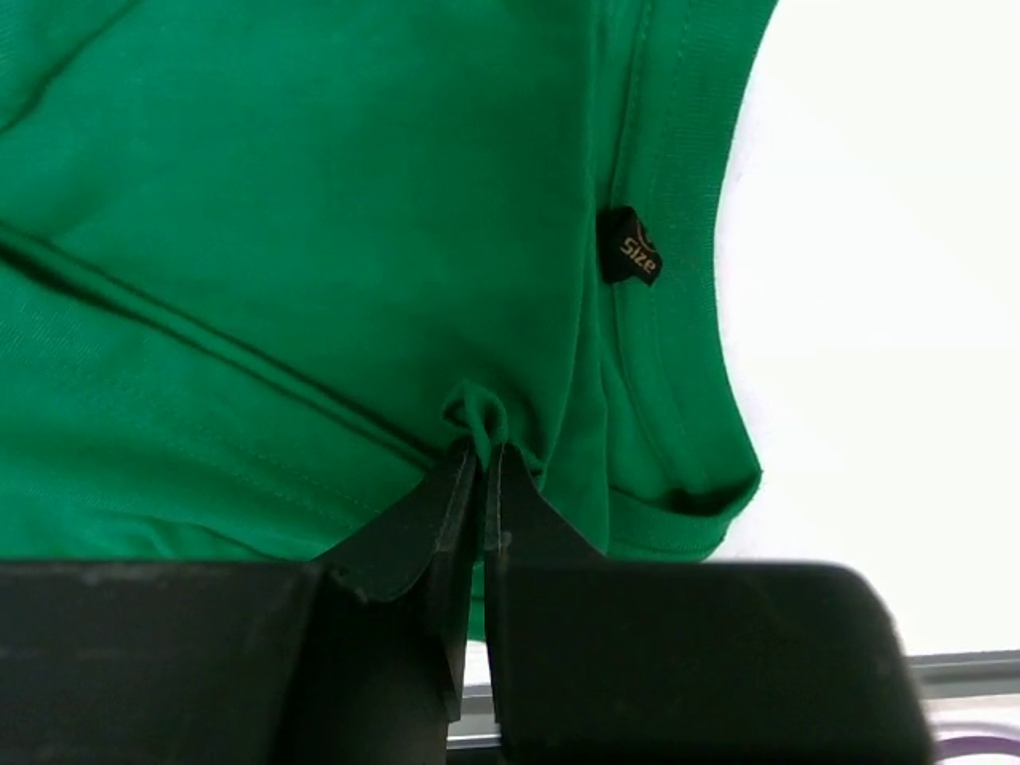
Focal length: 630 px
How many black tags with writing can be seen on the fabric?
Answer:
One
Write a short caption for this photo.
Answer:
A black gripper pinches a fold of green fabric on a white surface.
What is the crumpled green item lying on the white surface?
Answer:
A piece of clothing
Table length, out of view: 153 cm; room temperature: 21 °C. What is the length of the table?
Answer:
153 cm
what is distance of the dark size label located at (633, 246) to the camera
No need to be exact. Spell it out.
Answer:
six inches
